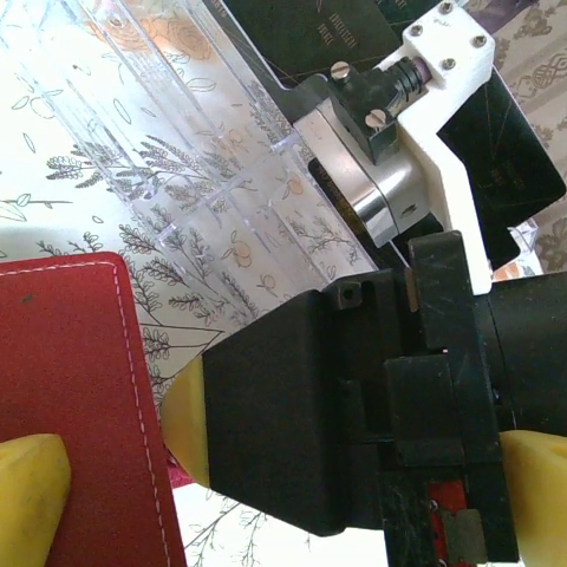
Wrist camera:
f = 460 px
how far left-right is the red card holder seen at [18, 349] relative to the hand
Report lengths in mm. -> left: 61 millimetres
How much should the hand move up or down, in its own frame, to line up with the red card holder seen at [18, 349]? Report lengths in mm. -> up: 14 millimetres
